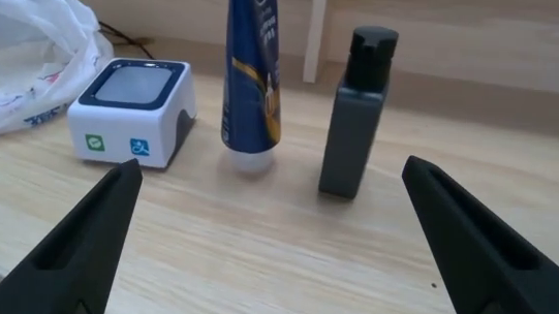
### For someone standing across from the camera and looking straight back at it, is the dark bottle at (362, 90) to the right or left of the blue tube?
left

### Suppose the robot spins its wrist half a turn around the camera's viewing axis. Would the blue tube then appear right or left of the dark bottle at (362, 90)?
right

